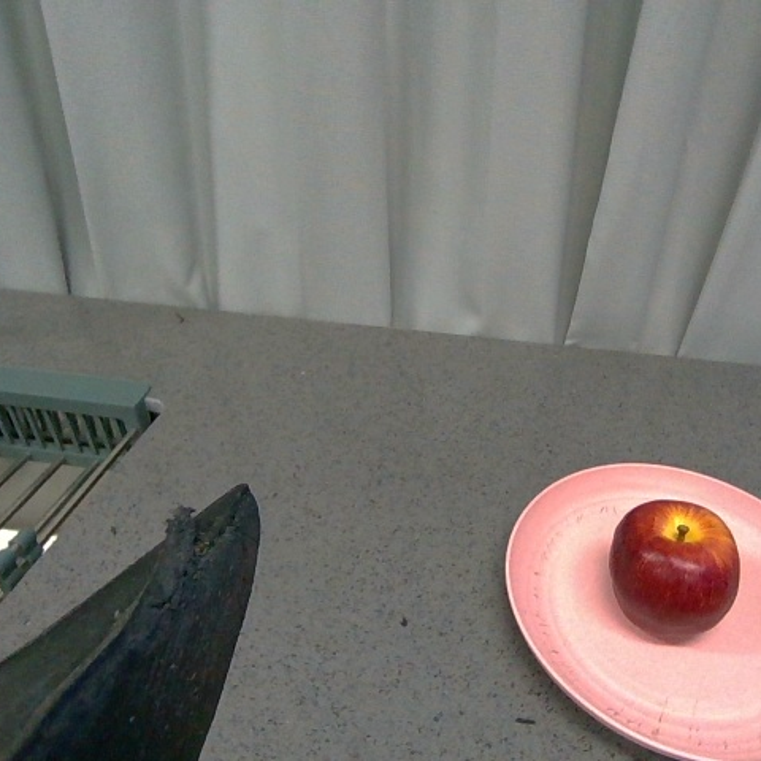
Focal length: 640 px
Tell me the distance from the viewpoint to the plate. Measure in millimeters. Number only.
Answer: 373
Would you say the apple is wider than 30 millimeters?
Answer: Yes.
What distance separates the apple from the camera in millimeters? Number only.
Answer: 366
